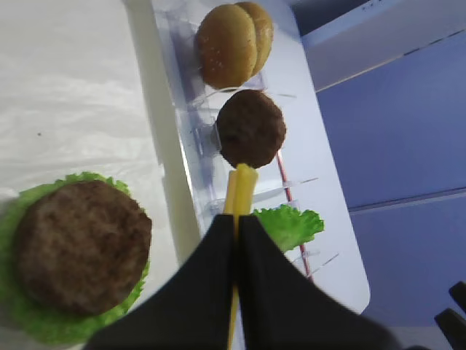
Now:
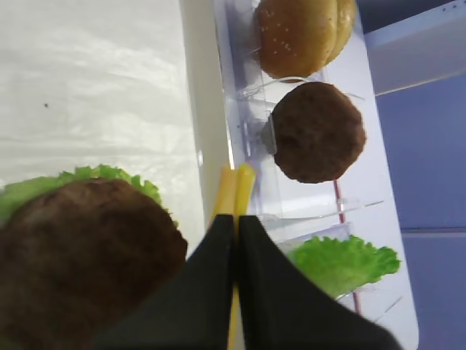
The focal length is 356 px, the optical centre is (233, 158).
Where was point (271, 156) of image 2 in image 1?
[219, 152]
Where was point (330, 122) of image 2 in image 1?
[259, 121]
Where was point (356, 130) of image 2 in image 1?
[277, 124]
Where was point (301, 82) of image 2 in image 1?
[236, 90]
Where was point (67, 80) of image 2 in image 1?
[51, 113]
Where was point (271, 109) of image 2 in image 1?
[216, 115]
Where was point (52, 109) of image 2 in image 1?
[43, 136]
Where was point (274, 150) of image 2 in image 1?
[220, 147]
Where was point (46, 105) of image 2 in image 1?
[39, 134]
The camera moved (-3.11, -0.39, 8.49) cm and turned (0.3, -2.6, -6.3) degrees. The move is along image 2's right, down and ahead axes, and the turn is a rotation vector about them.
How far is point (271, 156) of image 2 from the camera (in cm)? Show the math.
Match in image 1: (219, 152)
Lens distortion: small
Without the rotation = (219, 152) rotated by (-0.3, 2.6, 6.3) degrees = (236, 153)
Shift in x = 236 - 271 = -35 px
Pixels from centre = 236 - 233 = 3 px
Depth = (focal length · move right - pixels from centre · move ahead) / shift = (356 · (-3.11) - 3 · 8.49) / (-35) = (-1107.16 - 25.47) / (-35) = -1132.63 / (-35) = 32.4 cm
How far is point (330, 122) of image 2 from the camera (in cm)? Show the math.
Match in image 1: (259, 121)
Lens distortion: small
Without the rotation = (259, 121) rotated by (-0.3, 2.6, 6.3) degrees = (279, 127)
Shift in x = 279 - 330 = -51 px
Pixels from centre = 279 - 233 = 46 px
Depth = (focal length · move right - pixels from centre · move ahead) / shift = (356 · (-3.11) - 46 · 8.49) / (-51) = (-1107.16 - 390.54) / (-51) = -1497.7 / (-51) = 29.4 cm
